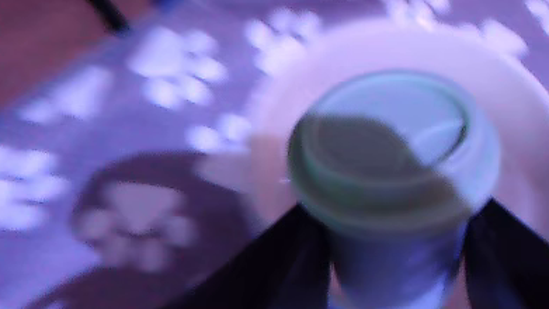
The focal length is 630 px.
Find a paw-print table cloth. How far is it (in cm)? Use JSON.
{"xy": [75, 212], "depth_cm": 20.9}
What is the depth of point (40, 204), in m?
0.208
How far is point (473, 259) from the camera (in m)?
0.109
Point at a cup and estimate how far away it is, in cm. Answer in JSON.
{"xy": [396, 153], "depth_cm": 10.0}
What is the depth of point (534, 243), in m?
0.099
